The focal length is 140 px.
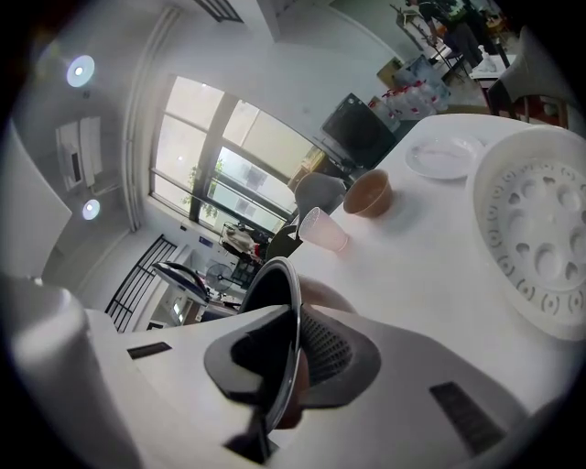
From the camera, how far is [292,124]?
2.418 meters

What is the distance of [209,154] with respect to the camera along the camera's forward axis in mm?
3092

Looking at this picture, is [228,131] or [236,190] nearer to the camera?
[228,131]

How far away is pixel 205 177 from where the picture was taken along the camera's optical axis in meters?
3.517

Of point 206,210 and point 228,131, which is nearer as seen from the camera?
point 228,131

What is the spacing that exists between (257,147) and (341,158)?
202.7 centimetres

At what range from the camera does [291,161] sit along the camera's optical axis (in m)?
3.208

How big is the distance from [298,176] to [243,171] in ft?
5.485

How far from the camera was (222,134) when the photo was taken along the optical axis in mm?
2781

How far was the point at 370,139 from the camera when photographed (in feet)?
5.502

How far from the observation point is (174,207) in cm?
427.6

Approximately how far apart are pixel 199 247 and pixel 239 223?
2.459 metres

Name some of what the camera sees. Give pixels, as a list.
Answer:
- small white plate (445, 158)
- white holed steamer tray (541, 238)

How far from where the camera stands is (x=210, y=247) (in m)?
4.976

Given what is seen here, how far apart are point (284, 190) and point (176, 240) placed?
510.2cm

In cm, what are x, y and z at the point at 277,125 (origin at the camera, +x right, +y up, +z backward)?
(-37.8, 258.7, -266.6)

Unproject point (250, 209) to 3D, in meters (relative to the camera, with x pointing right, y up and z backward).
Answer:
(-1.370, 0.922, -4.179)

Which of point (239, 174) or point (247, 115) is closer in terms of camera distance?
point (247, 115)
